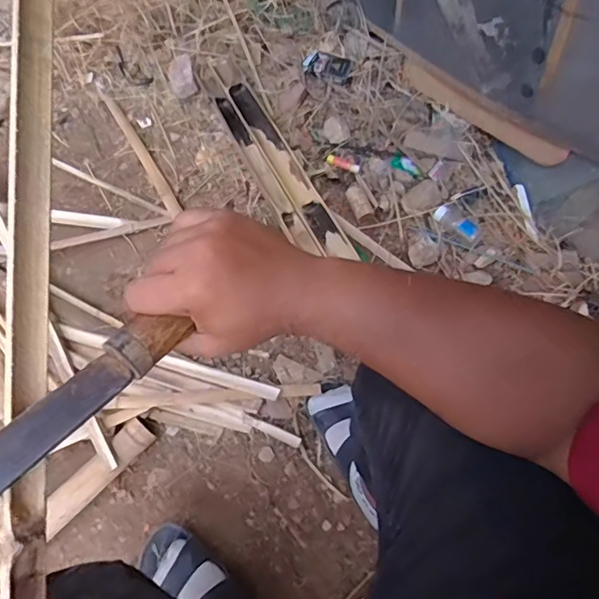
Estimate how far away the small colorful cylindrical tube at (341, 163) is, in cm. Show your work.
Opposite edges: (326, 157), (360, 169)
True span ≈ 7.8 cm
Span in pixels = √((360 - 326)² + (169 - 157)²) = 36 px
Focal length ≈ 500 px
Distance from the camera = focal length × true span / span in pixels = 500 × 7.8 / 36 = 108.3 cm
